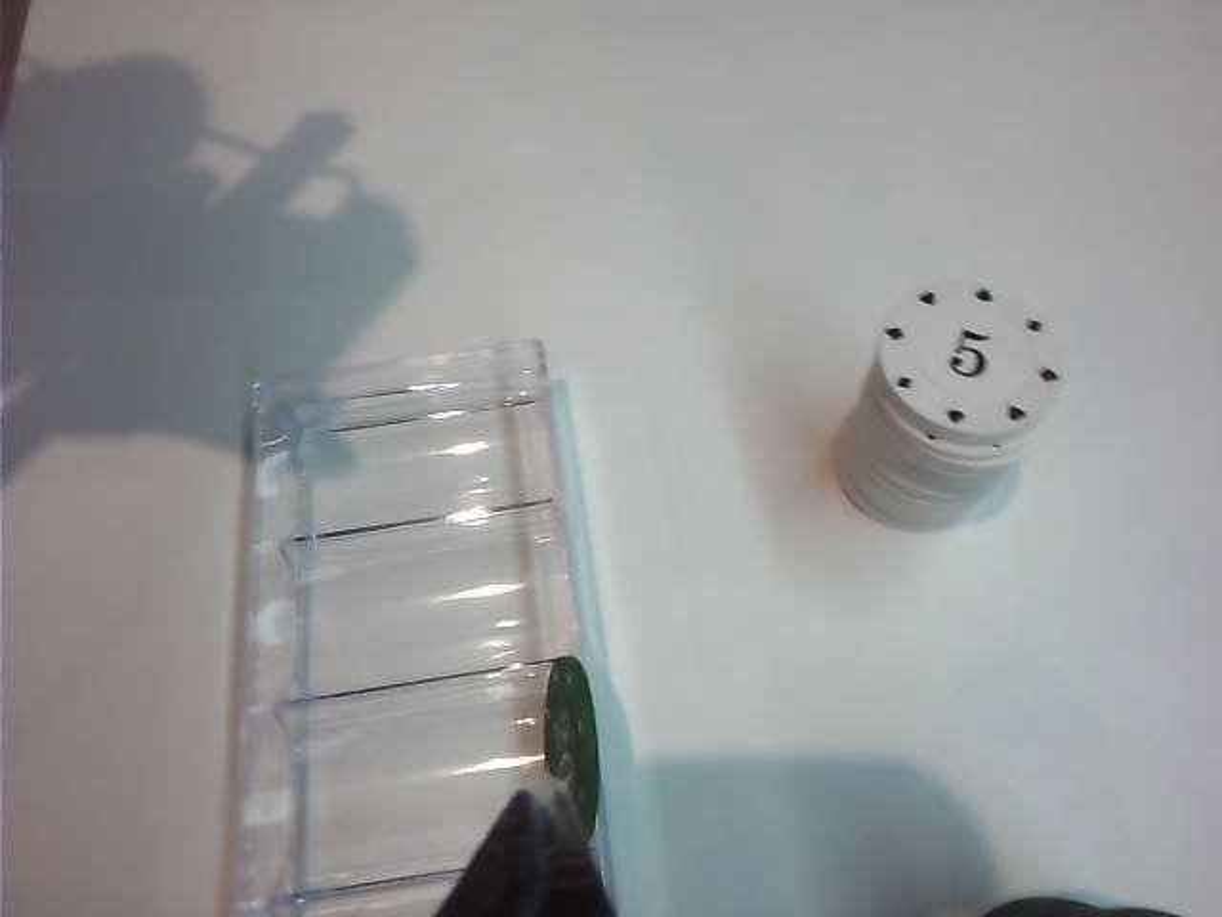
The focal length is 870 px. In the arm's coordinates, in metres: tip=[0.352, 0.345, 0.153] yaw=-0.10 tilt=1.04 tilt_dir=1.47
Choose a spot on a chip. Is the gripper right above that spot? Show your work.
Chip: pixel (573, 747)
Going straight down, the gripper lands at: (581, 857)
Error right in the picture ≈ -0.002 m
Error up in the picture ≈ 0.018 m
Picture right, in the arm's axes = (cos(yaw), sin(yaw)) = (cos(-0.10), sin(-0.10)) = (0.995, -0.100)
Picture up, in the arm's axes = (-sin(yaw), cos(yaw)) = (0.100, 0.995)
Move = error right × picture right + error up × picture up = -0.002 × (0.995, -0.100) + 0.018 × (0.100, 0.995) = (0.000, 0.018) m
Target = tip + move = (0.352, 0.345) + (0.000, 0.018) = (0.352, 0.363) m
Distance to move = √(0.000² + 0.018²) = 0.018 m
Lined up (within 0.02 m)? 0.018 < 0.02, so yes
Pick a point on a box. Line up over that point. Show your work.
Box: pixel (401, 518)
Going straight down, the gripper lands at: (581, 857)
Error right in the picture ≈ -0.052 m
Error up in the picture ≈ 0.080 m
Picture right, in the arm's axes = (cos(yaw), sin(yaw)) = (cos(-0.10), sin(-0.10)) = (0.995, -0.100)
Picture up, in the arm's axes = (-sin(yaw), cos(yaw)) = (0.100, 0.995)
Move = error right × picture right + error up × picture up = -0.052 × (0.995, -0.100) + 0.080 × (0.100, 0.995) = (-0.044, 0.085) m
Target = tip + move = (0.352, 0.345) + (-0.044, 0.085) = (0.308, 0.430) m
Distance to move = √((-0.044)² + 0.085²) = 0.096 m
Lined up before the move (within 0.02 m)? 0.096 ≥ 0.02, so no
